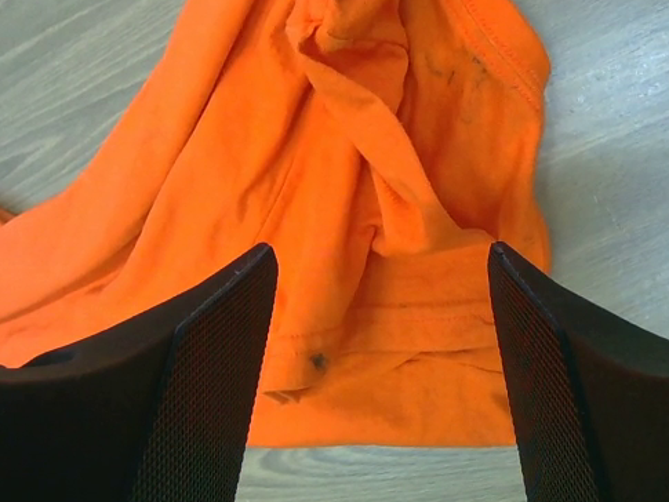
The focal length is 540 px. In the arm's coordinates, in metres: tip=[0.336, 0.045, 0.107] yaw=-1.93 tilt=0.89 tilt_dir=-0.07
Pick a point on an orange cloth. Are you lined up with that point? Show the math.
Orange cloth: pixel (337, 111)
Going straight down, the gripper lands at: (441, 229)
Error right in the picture: about -0.036 m
Error up in the picture: about 0.045 m
Picture right, in the arm's axes = (cos(yaw), sin(yaw)) = (cos(-1.93), sin(-1.93)) = (-0.352, -0.936)
Picture up, in the arm's axes = (-sin(yaw), cos(yaw)) = (0.936, -0.352)
Move = error right * picture right + error up * picture up = -0.036 * (-0.352, -0.936) + 0.045 * (0.936, -0.352) = (0.055, 0.018) m
Goal = tip + move = (0.336, 0.045) + (0.055, 0.018) = (0.391, 0.063) m
Length of the move = sqrt(0.055^2 + 0.018^2) = 0.058 m
Lined up (within 0.02 m)? 0.058 >= 0.02, so no
